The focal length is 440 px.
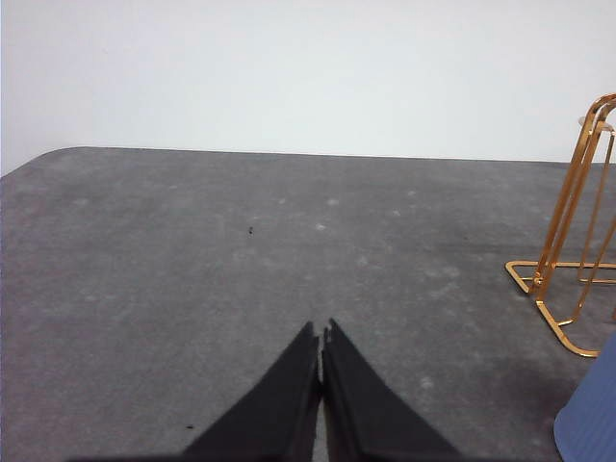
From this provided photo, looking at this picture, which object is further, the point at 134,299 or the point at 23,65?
the point at 23,65

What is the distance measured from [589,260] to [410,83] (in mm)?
368

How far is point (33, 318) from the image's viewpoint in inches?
13.11

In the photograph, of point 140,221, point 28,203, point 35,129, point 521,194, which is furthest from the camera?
point 35,129

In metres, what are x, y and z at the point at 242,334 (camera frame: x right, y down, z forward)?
(-0.058, 0.077, 0.325)

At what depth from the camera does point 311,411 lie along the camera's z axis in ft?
0.32

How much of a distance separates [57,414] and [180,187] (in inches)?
14.27

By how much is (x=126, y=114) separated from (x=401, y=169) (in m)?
0.44

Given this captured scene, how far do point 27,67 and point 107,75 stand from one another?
0.393ft

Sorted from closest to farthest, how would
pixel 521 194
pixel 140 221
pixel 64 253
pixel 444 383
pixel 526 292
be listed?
pixel 444 383
pixel 526 292
pixel 64 253
pixel 140 221
pixel 521 194

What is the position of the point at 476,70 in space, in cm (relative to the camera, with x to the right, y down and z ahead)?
(23.6, -24.2, 66.5)

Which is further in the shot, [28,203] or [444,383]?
[28,203]

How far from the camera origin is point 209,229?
1.554ft

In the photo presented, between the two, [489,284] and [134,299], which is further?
[489,284]

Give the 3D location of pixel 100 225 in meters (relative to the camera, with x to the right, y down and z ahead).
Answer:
(-0.236, -0.005, 0.473)

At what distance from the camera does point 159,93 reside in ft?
2.23

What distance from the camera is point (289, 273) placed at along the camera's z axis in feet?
1.32

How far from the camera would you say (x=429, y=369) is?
0.30 metres

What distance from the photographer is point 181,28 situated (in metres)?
0.64

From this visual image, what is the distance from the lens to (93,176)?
1.963ft

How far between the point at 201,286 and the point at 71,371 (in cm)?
11.7

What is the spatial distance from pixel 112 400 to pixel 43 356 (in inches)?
2.75

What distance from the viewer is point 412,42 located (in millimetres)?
646
